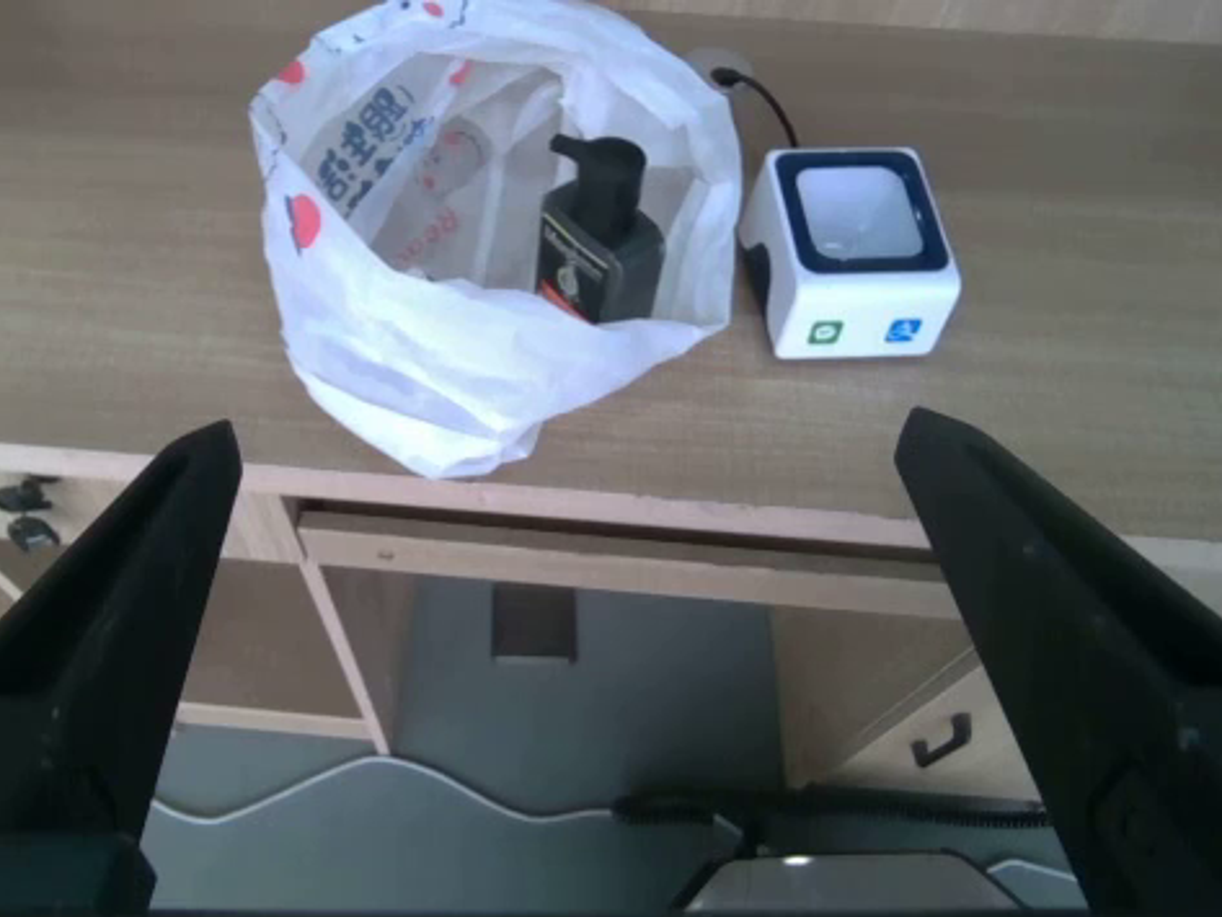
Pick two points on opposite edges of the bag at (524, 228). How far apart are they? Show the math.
Real span ≈ 26.4 cm
Endpoints: (267, 254), (738, 208)
Span in pixels = √((738 - 267)² + (254 - 208)²) = 473 px
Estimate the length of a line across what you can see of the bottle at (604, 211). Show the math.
Real span ≈ 8.8 cm
Endpoints: (595, 322), (610, 139)
Span in pixels = √((610 - 595)² + (322 - 139)²) = 184 px
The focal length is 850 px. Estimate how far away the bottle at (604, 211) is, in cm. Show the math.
Distance = focal length × real span / span in pixels = 850 × 8.8 / 184 = 40.7 cm
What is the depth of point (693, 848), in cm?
101.5
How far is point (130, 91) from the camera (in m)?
0.629
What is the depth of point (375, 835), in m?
1.013
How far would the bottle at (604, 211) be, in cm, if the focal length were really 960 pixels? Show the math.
Distance = focal length × real span / span in pixels = 960 × 8.8 / 184 = 45.9 cm
